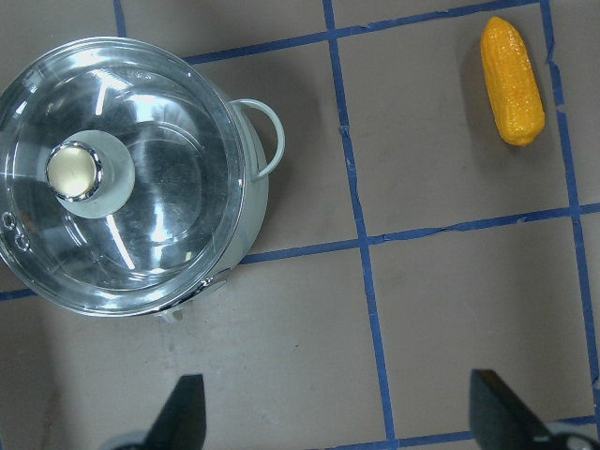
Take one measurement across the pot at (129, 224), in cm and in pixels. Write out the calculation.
Physical size ~ 23.7 cm
Edge pixels: (142, 43), (142, 313)
Size in the image = 313 - 43 = 270 px
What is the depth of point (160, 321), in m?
0.518
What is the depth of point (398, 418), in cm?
50.3
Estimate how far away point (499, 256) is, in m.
0.489
